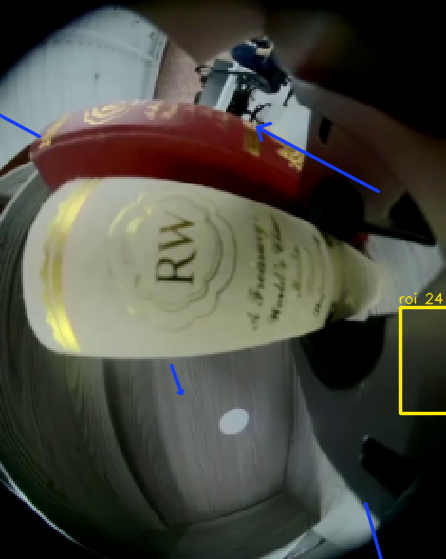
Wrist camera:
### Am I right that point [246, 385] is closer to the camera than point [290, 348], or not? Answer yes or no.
yes

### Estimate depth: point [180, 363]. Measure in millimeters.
149

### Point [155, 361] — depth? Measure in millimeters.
140

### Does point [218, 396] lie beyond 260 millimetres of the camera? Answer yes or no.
no

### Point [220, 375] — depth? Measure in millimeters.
160

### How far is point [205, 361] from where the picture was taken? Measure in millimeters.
161

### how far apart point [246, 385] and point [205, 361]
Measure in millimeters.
78

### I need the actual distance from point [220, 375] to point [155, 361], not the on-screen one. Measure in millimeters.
89

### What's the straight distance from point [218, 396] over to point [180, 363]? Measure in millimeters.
72

